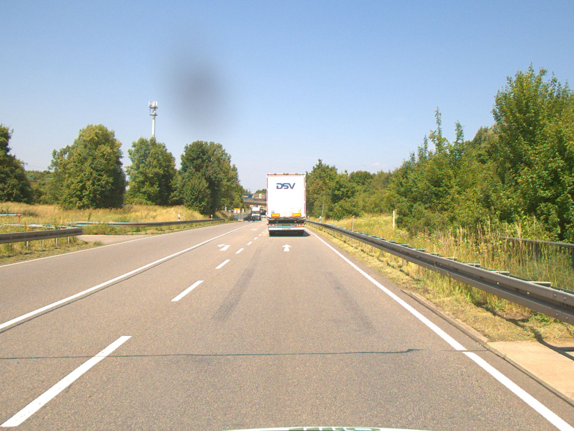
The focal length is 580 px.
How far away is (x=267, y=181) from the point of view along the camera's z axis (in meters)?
37.4

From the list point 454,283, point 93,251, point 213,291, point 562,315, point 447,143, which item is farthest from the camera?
point 447,143

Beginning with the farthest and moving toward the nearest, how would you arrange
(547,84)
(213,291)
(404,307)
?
(547,84)
(213,291)
(404,307)

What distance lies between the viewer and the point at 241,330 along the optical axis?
7.62 meters

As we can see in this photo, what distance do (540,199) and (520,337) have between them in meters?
10.3

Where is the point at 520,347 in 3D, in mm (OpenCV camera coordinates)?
(2617, 1403, 6426)

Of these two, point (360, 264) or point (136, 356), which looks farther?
point (360, 264)

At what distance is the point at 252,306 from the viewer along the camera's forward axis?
953cm

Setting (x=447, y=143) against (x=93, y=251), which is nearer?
(x=93, y=251)

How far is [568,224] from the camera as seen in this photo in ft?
46.9

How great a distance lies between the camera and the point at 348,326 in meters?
7.95

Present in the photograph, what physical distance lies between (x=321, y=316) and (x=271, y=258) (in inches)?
439

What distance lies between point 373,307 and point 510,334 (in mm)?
2905

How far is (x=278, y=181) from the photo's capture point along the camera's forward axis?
37.3 metres

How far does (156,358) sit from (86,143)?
73.2 m

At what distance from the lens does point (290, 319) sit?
832 cm

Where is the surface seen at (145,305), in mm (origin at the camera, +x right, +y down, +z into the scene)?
(-2311, 1401, 9556)

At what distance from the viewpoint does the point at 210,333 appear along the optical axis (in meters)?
7.53

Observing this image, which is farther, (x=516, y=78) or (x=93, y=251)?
(x=93, y=251)

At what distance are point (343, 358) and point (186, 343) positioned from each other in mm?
1908

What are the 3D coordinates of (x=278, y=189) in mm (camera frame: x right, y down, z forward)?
(-547, -1616, 37307)

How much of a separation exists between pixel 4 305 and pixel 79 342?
350 cm

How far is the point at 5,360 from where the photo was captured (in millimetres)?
5921
